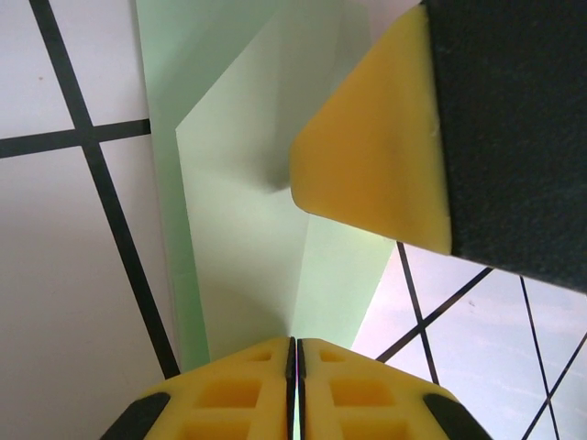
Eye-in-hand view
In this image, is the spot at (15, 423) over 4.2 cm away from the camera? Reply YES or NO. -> YES
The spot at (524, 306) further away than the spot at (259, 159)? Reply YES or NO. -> YES
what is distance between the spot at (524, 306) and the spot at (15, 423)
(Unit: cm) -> 24 cm
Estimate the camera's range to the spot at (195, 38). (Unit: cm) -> 10 cm
